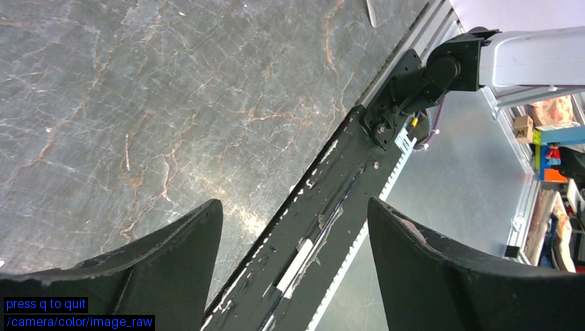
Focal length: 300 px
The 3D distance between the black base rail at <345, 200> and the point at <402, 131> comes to 174 mm.
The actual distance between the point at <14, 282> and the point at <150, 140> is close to 268 mm.
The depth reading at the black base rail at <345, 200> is 413 mm.
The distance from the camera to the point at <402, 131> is 499 mm.
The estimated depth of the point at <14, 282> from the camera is 41 mm.
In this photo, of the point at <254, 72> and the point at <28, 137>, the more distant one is the point at <254, 72>.
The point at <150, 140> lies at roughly 284 mm from the camera.
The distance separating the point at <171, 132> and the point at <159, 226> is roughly 92 mm.
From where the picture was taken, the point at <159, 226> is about 282 mm away.
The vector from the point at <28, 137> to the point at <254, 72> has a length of 221 mm.
